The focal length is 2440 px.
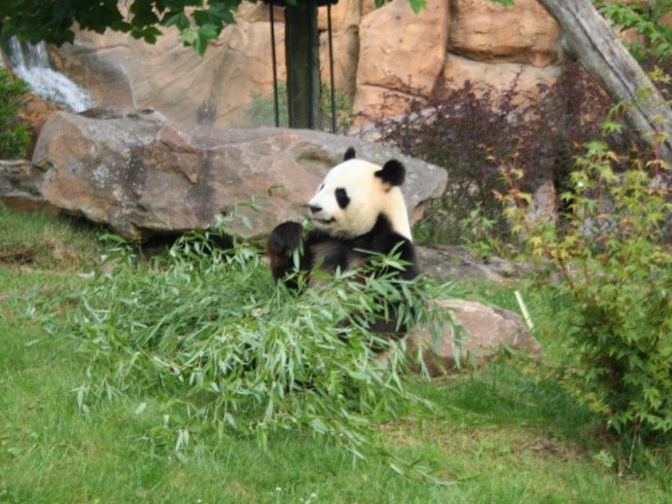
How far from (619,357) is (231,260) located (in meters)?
3.42

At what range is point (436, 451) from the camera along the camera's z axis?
10.2 meters

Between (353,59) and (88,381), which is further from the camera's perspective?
(353,59)

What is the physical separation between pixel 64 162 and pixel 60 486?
8.63 m

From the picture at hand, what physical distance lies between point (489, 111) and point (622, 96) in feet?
28.2

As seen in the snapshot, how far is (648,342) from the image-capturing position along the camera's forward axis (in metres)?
9.82

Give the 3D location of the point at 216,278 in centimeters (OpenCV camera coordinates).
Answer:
(-61, 14, 1253)

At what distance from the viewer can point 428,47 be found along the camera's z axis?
1456 inches

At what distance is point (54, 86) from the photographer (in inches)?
1418

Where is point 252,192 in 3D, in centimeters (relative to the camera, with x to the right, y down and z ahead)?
(-58, -41, 1684)

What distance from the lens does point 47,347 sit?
1191cm

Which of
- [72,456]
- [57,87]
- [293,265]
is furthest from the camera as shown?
[57,87]

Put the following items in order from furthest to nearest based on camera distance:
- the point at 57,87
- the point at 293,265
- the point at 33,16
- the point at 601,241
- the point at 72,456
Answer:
the point at 57,87, the point at 33,16, the point at 601,241, the point at 293,265, the point at 72,456

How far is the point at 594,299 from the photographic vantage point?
9.79 metres

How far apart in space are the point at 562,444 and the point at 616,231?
316 cm

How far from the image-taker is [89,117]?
61.4 feet

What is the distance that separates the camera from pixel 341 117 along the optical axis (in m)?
32.5

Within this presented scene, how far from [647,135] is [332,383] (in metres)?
2.02

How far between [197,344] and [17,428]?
1.46 meters

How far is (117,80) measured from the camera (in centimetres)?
3936

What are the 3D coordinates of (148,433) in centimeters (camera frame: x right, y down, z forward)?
(-76, 73, 989)

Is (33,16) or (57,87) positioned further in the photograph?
(57,87)
